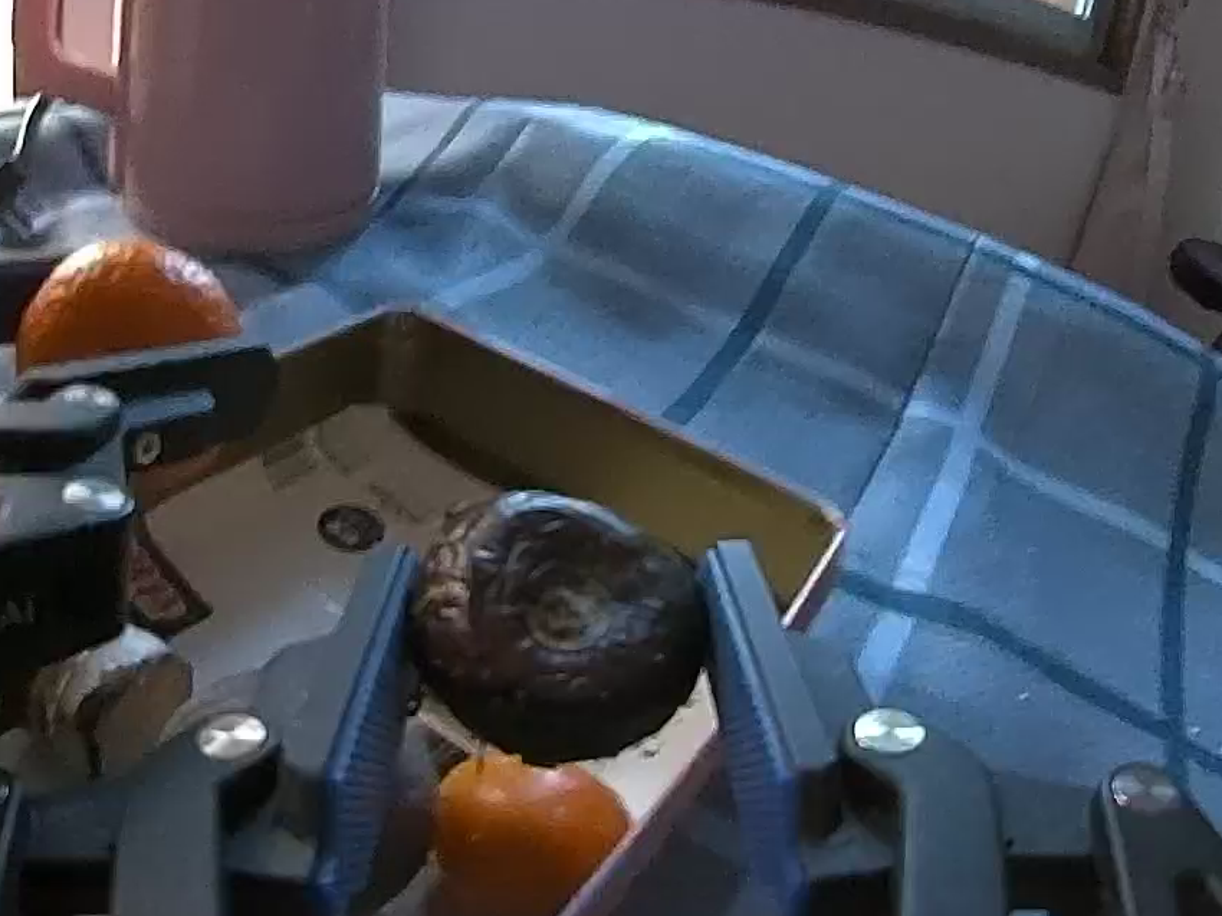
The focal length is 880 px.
To correct an aim that landed on the dark brown wrinkled fruit at 559,627 when the small stray orange at 120,296 was the target, which way in the image should it move, right or left?
Answer: left
Which half, bottom or top, does the small stray orange at 120,296 occupy after the frame is given a three-quarter turn clockwise?
Answer: bottom
